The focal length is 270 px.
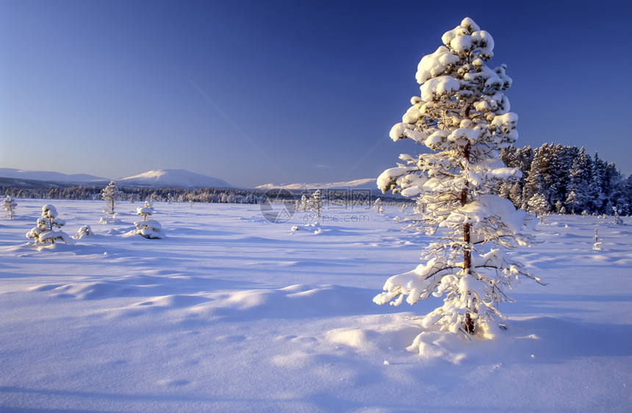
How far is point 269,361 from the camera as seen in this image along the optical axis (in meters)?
4.12

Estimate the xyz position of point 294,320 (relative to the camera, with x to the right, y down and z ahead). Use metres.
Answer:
(-0.48, 2.52, 5.95)

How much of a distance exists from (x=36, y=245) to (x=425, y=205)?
20.5 meters

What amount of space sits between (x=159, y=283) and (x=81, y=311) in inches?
124

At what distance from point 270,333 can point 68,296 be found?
18.6ft

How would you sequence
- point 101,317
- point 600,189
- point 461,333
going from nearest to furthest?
point 461,333 → point 101,317 → point 600,189

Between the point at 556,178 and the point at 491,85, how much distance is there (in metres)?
68.2

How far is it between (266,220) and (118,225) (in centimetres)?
2030

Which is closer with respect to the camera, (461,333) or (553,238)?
(461,333)

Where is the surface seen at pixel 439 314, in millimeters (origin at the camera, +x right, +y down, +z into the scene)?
(2079, 1818, 4562)

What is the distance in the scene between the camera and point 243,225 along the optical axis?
3672 cm

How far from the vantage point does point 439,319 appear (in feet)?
15.8

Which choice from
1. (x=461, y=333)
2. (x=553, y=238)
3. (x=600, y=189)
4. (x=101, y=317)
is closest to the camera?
(x=461, y=333)

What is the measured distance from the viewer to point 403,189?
4.94 metres

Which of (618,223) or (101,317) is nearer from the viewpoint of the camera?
(101,317)

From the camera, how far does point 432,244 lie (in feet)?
16.0

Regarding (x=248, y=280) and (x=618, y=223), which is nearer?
(x=248, y=280)

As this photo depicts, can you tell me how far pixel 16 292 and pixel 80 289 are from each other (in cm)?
153

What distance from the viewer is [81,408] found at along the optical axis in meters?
3.04

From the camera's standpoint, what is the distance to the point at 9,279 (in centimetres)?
877

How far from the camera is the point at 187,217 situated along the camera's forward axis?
161 feet

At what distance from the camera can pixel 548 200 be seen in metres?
55.9

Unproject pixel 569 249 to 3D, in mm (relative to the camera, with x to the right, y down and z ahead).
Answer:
(18376, 3120, 19609)
